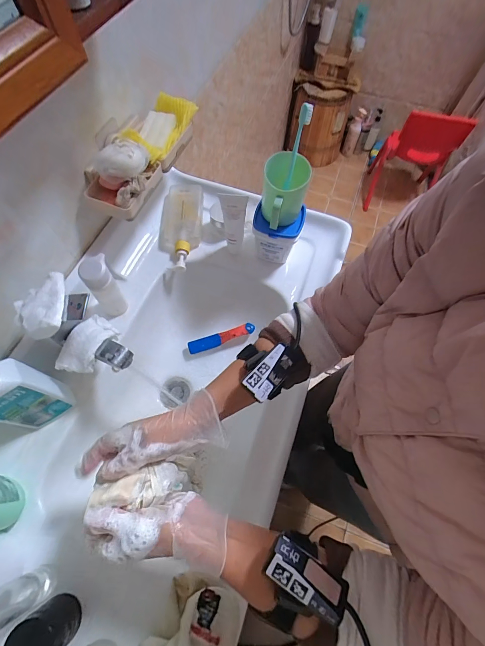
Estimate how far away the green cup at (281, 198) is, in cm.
54.0
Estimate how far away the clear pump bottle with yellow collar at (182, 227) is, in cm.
67.0
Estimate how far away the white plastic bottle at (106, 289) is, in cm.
54.8
